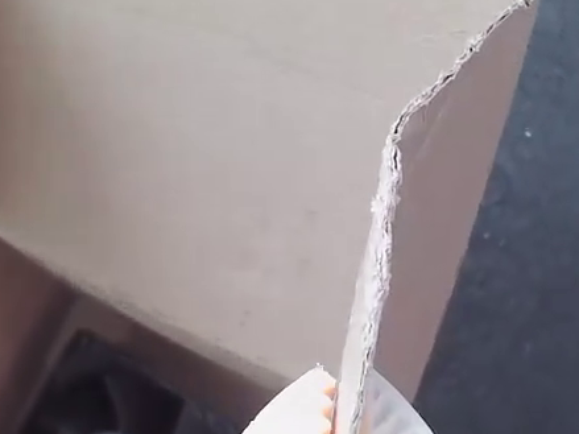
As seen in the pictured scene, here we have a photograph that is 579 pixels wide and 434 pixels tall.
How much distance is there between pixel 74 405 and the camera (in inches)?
10.80

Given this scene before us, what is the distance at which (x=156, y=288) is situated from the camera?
22.1 cm

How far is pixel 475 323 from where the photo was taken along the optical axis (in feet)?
0.935

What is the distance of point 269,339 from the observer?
0.209m

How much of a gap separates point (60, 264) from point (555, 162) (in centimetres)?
21.3

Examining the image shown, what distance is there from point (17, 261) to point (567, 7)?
29.2 centimetres

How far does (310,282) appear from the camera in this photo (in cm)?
20.2

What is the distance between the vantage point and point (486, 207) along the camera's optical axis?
304 millimetres

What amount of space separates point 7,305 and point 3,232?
1.69 inches

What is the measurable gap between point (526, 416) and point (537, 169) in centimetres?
10.9

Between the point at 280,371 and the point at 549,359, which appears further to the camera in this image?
the point at 549,359

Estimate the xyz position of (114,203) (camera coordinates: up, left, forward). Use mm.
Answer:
(5, 55, 221)

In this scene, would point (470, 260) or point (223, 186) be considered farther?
point (470, 260)

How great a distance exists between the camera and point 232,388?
0.284 meters

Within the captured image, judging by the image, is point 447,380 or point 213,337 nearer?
point 213,337

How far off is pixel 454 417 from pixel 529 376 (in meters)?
0.035

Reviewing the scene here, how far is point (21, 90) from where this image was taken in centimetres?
22.0

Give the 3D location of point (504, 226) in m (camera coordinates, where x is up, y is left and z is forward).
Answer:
(-0.003, -0.091, 0.299)

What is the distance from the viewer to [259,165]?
20.0cm

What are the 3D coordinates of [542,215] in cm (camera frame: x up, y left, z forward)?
(0.2, -10.8, 29.8)

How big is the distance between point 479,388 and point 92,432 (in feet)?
0.508
